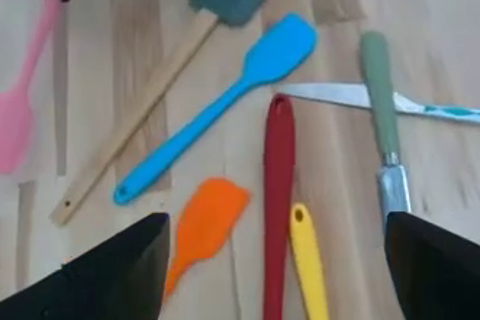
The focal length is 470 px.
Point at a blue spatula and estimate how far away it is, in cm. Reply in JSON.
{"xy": [213, 104], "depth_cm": 37.2}
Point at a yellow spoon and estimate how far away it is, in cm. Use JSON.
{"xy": [321, 300], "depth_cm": 31.1}
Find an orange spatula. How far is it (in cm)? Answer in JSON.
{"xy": [199, 228], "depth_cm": 34.8}
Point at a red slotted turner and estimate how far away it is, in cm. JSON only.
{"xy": [267, 251], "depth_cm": 32.3}
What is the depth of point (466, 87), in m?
0.341
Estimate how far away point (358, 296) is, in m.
0.314
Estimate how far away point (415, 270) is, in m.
0.091
